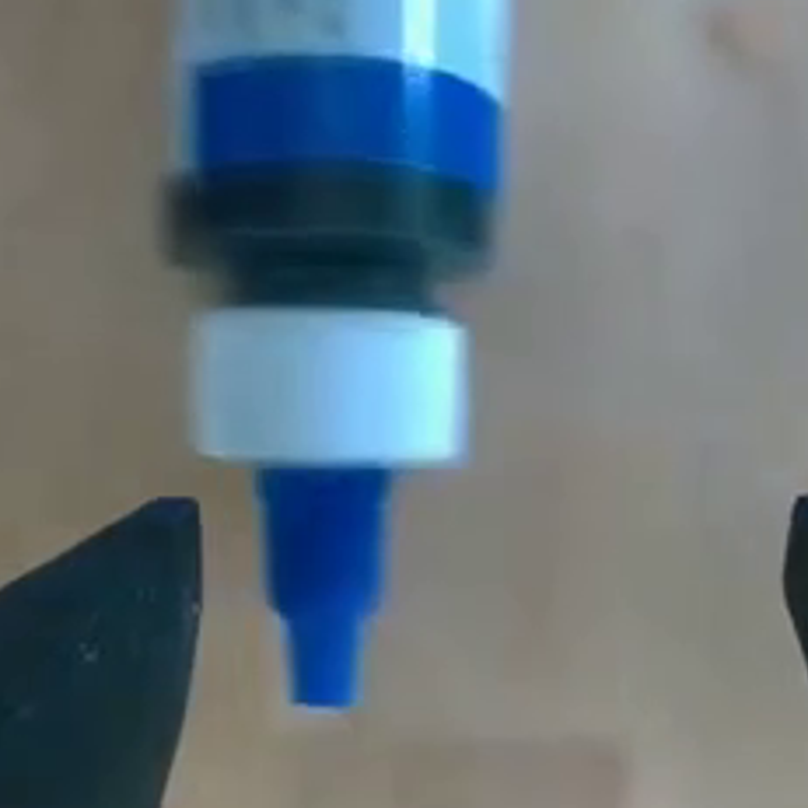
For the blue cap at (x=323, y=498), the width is 11 mm.
